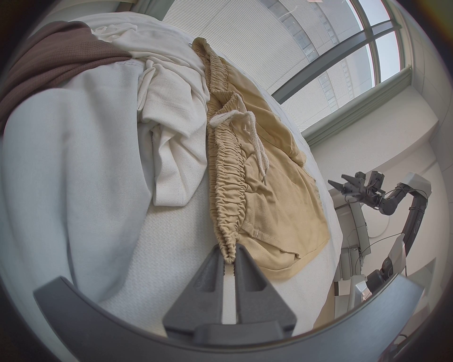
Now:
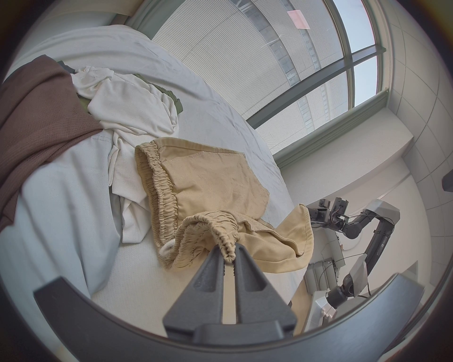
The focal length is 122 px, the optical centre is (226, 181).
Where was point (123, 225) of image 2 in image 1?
[158, 172]
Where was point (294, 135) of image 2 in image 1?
[318, 113]
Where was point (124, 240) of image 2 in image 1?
[157, 201]
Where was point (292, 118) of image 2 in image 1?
[315, 96]
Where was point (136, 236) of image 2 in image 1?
[179, 193]
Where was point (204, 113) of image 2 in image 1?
hidden
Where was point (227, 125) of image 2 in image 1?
hidden
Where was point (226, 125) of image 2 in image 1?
hidden
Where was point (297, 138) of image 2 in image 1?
[321, 117]
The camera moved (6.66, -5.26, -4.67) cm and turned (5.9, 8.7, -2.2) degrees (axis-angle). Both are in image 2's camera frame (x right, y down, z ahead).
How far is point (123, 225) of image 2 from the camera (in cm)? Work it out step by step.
Same point in image 1: (158, 172)
Lens distortion: too large to triangulate
Depth by eye ≈ 11.1 cm
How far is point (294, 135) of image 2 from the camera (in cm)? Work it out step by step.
Same point in image 1: (318, 113)
Lens distortion: too large to triangulate
Depth by eye ≈ 163.6 cm
